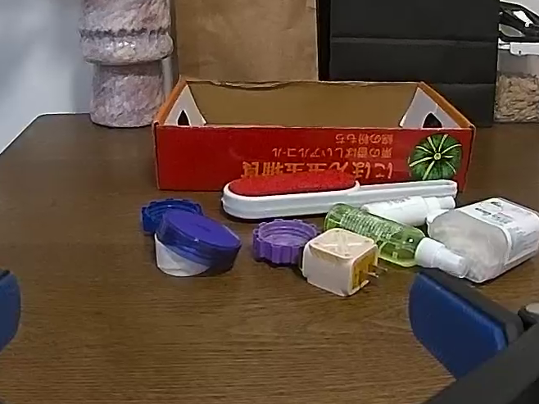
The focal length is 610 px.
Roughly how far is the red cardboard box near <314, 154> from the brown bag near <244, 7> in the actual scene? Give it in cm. 32.7 cm
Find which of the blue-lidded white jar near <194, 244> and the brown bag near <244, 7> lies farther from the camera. the brown bag
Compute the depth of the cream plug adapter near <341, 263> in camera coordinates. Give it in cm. 42.4 cm
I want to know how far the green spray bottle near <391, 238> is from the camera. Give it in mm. 465 mm
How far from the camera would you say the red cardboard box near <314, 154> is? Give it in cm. 61.1 cm
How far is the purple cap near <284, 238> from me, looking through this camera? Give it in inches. 18.9 in
